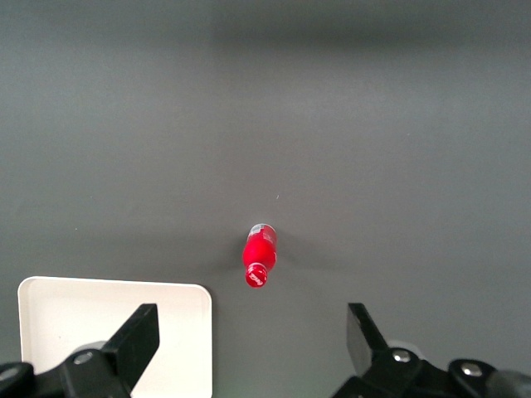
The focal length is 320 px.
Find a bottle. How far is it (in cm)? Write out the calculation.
Position in the image: (258, 253)
Opposite edges: (242, 256), (276, 256)
Span in pixels = 276 - 242 = 34 px
Actual span ≈ 5.1 cm
Distance from the camera = focal length · actual span / span in pixels = 320 · 5.1 / 34 = 48.0 cm
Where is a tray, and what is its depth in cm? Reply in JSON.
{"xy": [178, 340], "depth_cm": 63.6}
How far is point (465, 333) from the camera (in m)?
0.625
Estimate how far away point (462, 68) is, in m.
0.543
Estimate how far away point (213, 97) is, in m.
0.559
